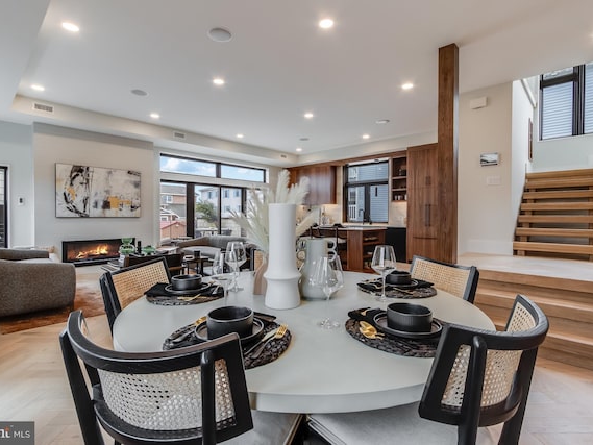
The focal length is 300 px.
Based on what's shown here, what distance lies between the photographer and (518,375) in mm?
826

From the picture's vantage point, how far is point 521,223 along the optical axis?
4.52m

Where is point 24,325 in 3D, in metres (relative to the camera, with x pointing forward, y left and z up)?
(3.06, 2.76, -1.05)

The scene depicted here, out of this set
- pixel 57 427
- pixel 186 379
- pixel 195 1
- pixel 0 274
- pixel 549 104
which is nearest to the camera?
pixel 186 379

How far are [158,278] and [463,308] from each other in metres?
1.60

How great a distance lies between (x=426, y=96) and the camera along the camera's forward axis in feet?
14.4

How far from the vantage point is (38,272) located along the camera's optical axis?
3254 mm

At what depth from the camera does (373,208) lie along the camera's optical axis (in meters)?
7.48

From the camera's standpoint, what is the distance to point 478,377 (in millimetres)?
633

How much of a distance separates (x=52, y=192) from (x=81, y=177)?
50cm

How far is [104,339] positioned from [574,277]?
14.3 ft

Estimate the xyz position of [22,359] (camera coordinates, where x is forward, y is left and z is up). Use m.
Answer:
(2.38, 2.17, -1.08)

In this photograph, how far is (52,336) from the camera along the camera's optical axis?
2816 millimetres

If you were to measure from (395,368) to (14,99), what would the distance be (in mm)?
5972

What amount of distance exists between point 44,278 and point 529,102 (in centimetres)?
764

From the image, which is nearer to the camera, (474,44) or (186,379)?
(186,379)

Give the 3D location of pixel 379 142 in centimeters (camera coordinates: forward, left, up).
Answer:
(692, -191, 184)

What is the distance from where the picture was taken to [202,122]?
222 inches

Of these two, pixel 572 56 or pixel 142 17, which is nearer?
pixel 142 17

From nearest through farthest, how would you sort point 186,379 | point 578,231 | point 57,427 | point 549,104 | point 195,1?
point 186,379, point 57,427, point 195,1, point 578,231, point 549,104

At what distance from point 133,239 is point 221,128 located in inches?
110

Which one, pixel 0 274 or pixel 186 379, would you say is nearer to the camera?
pixel 186 379

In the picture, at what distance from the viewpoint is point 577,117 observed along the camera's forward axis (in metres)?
5.73
